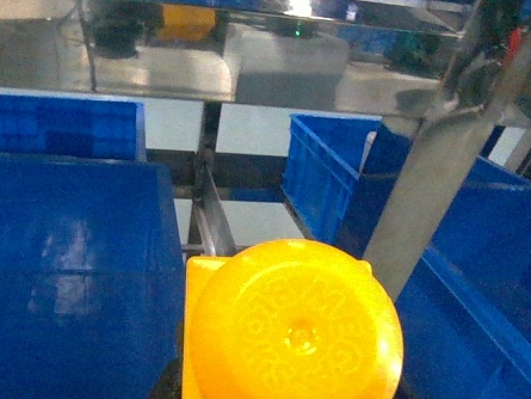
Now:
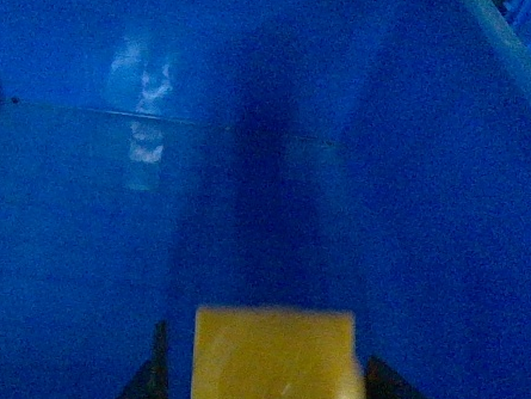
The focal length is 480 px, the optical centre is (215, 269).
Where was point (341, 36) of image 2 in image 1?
[129, 213]
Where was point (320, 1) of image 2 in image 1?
[113, 197]
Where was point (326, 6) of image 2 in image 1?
[117, 199]
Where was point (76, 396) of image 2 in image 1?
out of view
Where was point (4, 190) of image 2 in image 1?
out of view
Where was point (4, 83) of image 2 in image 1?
out of view
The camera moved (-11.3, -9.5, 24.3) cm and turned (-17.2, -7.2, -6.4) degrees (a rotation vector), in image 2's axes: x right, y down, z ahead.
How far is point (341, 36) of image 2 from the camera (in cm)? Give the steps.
In image 1: (129, 213)
Lens distortion: small
Without the rotation = (129, 213) rotated by (17.2, 7.2, 6.4) degrees = (201, 52)
Disparity in x = 201 - 341 = -140 px
Pixels from centre = 201 - 215 = -14 px
Depth = (focal length * move right - pixels from centre * move ahead) / disparity = (480 * (-11.3) - (-14) * 24.3) / (-140) = (-5424 - (-340.2)) / (-140) = -5083.8 / (-140) = 36.3 cm
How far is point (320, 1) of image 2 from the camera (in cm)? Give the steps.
In image 1: (113, 197)
Lens distortion: small
Without the rotation = (113, 197) rotated by (17.2, 7.2, 6.4) degrees = (186, 32)
Disparity in x = 186 - 320 = -134 px
Pixels from centre = 186 - 215 = -29 px
Depth = (focal length * move right - pixels from centre * move ahead) / disparity = (480 * (-11.3) - (-29) * 24.3) / (-134) = (-5424 - (-704.7)) / (-134) = -4719.3 / (-134) = 35.2 cm
